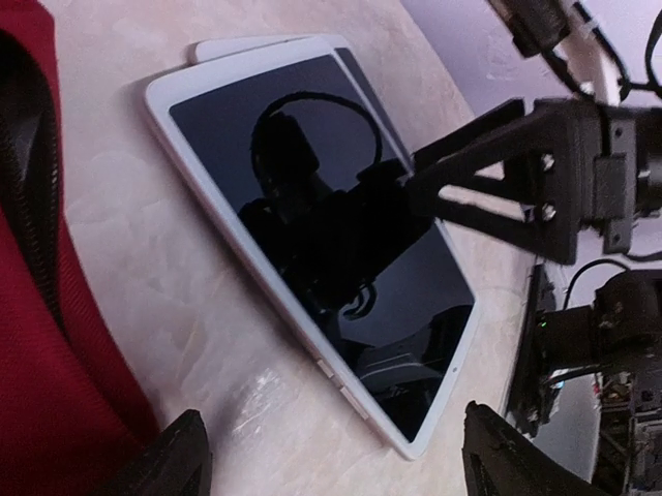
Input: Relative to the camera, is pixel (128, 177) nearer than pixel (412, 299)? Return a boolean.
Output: true
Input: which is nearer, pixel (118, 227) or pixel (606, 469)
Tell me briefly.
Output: Pixel (118, 227), by the look of it.
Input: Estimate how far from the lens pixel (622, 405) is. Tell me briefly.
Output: I'd say 246.6 cm.
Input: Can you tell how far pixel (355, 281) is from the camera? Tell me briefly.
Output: I'd say 15.3 cm.
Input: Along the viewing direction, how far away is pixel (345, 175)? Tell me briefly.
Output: It's 16.5 cm away.
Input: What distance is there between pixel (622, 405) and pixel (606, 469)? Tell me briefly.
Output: I get 63.0 cm.
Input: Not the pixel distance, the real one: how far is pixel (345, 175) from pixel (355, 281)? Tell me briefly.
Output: Straight line: 4.9 cm.
